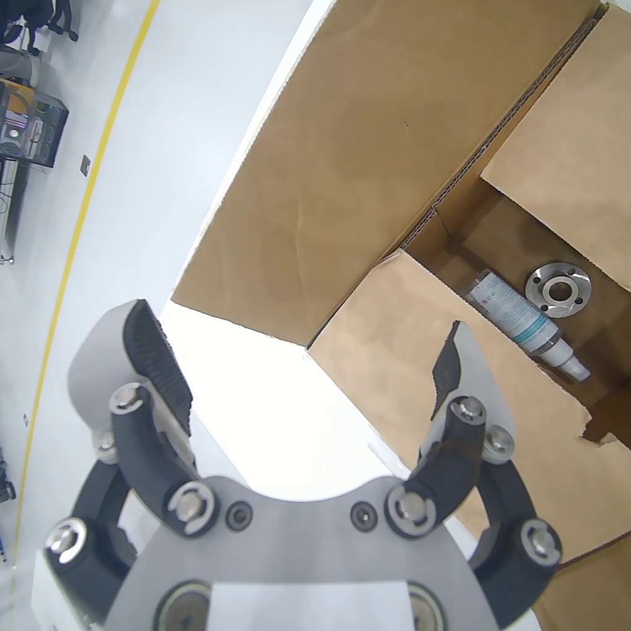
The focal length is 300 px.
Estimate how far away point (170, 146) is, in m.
1.476
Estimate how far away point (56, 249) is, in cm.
215.9
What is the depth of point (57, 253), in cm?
215.5
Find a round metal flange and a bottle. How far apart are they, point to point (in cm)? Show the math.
Round metal flange: at (556, 288), depth ≈ 29.0 cm
Bottle: at (523, 324), depth ≈ 27.8 cm
Difference across the image ≈ 5.9 cm
Depth difference = 29.0 − 27.8 = 1.2 cm
Straight-line distance = √(difference across the image² + depth difference²) = √(5.9² + 1.2²) = 6.0 cm
